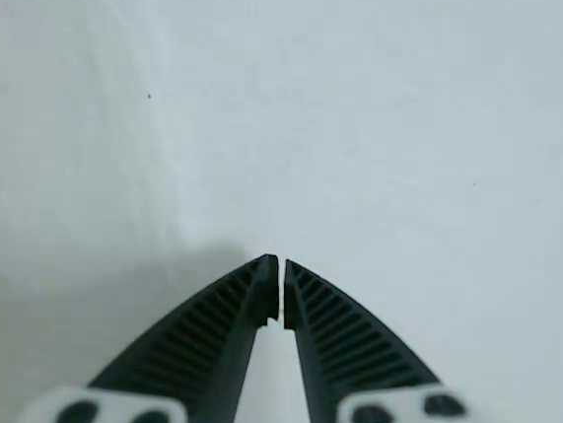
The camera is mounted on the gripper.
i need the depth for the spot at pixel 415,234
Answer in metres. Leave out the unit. 0.149
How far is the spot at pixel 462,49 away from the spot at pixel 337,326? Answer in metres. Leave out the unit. 0.112
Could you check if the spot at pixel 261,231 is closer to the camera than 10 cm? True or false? False
